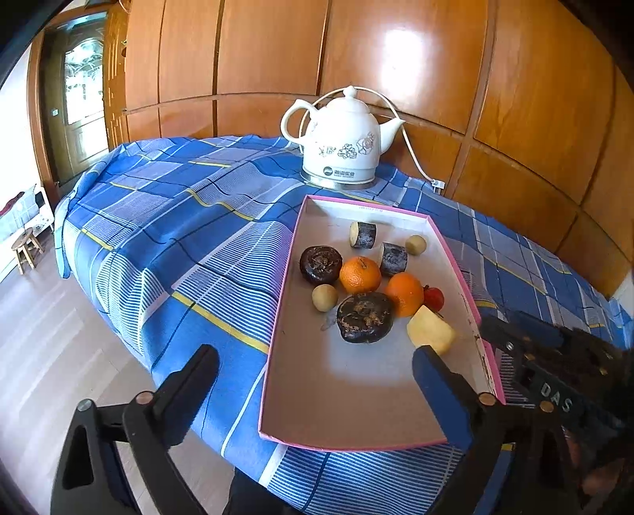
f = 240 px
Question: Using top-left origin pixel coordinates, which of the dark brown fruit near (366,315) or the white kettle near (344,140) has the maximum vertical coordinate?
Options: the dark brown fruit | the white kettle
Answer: the dark brown fruit

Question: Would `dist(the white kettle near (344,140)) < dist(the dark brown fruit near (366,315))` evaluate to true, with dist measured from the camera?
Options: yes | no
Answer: no

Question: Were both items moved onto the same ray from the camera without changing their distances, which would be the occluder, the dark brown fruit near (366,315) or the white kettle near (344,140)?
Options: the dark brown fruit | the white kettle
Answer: the dark brown fruit

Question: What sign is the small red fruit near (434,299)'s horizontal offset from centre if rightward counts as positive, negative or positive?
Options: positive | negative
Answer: positive

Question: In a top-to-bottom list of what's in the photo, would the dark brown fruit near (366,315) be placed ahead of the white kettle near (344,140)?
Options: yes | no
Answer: no

